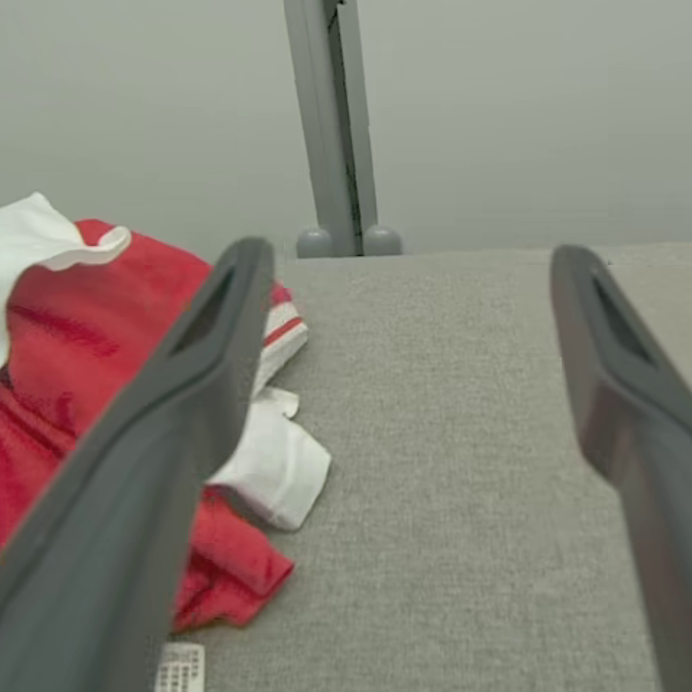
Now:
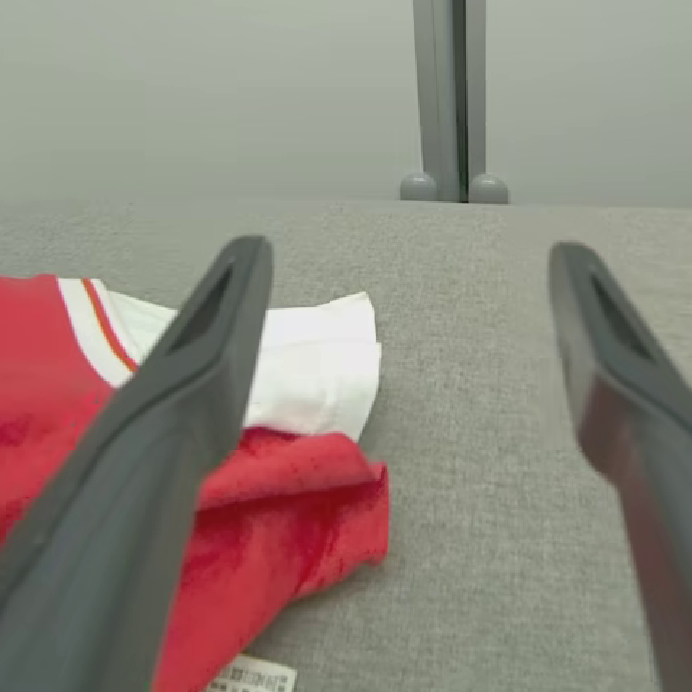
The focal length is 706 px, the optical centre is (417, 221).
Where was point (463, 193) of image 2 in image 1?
[358, 245]
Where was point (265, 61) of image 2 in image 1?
[153, 128]
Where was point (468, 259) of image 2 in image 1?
[335, 313]
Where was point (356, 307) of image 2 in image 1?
hidden
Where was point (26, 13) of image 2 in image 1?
out of view
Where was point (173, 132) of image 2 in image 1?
[64, 203]
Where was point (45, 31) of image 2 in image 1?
out of view
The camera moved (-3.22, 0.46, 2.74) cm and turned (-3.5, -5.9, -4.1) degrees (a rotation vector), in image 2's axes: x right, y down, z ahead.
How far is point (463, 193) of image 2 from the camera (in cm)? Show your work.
In image 1: (358, 245)
Lens distortion: small
Without the rotation = (358, 245) rotated by (3.5, 5.9, 4.1) degrees = (431, 200)
Parallax in x = 431 - 463 = -32 px
Pixels from centre = 431 - 417 = 14 px
Depth = (focal length * move right - pixels from centre * move ahead) / parallax = (706 * (-3.22) - 14 * 2.74) / (-32) = (-2273.32 - 38.36) / (-32) = -2311.68 / (-32) = 72.2 cm
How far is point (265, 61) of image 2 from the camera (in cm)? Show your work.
In image 1: (153, 128)
Lens distortion: small
Without the rotation = (153, 128) rotated by (3.5, 5.9, 4.1) degrees = (239, 72)
Parallax in x = 239 - 265 = -26 px
Pixels from centre = 239 - 417 = -178 px
Depth = (focal length * move right - pixels from centre * move ahead) / parallax = (706 * (-3.22) - (-178) * 2.74) / (-26) = (-2273.32 - (-487.72)) / (-26) = -1785.6 / (-26) = 68.7 cm
